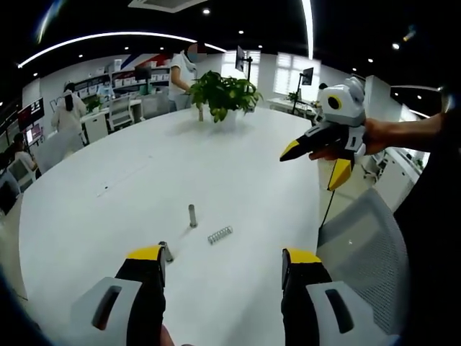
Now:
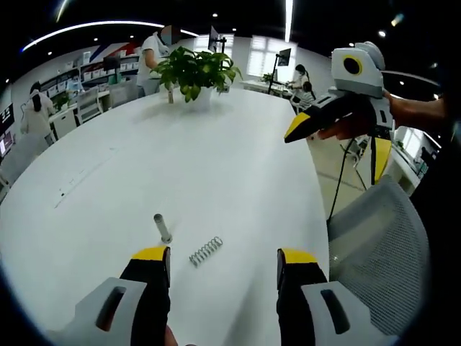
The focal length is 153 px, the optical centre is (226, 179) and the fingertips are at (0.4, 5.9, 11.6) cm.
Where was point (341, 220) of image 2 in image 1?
[330, 227]
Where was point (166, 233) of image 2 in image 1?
[194, 220]
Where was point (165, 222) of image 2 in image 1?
[195, 211]
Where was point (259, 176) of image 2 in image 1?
[270, 189]
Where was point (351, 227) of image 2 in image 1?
[338, 234]
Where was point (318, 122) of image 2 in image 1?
[307, 147]
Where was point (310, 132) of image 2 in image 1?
[300, 154]
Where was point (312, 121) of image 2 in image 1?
[301, 147]
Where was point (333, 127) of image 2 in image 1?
[322, 151]
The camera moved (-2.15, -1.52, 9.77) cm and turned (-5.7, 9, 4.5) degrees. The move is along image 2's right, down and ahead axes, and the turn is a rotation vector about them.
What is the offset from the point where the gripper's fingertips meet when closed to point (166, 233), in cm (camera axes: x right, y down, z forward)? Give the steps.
Same point in image 1: (194, 220)
Lens distortion: too large to triangulate
Depth by eye ≈ 18.7 cm
Right of the camera ≈ -8.3 cm
Down from the camera ≈ 7.4 cm
From the fingertips = (right, down, depth) - fingertips = (-8.3, 7.4, 18.7) - (0.4, 5.9, 11.6) = (-8.7, 1.5, 7.1) cm
Between the fingers? no
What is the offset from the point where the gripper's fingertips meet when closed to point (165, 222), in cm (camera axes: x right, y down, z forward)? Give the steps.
Same point in image 1: (195, 211)
Lens distortion: too large to triangulate
Depth by eye ≈ 22.4 cm
Right of the camera ≈ -9.9 cm
Down from the camera ≈ 6.9 cm
From the fingertips = (right, down, depth) - fingertips = (-9.9, 6.9, 22.4) - (0.4, 5.9, 11.6) = (-10.3, 1.0, 10.8) cm
Between the fingers? no
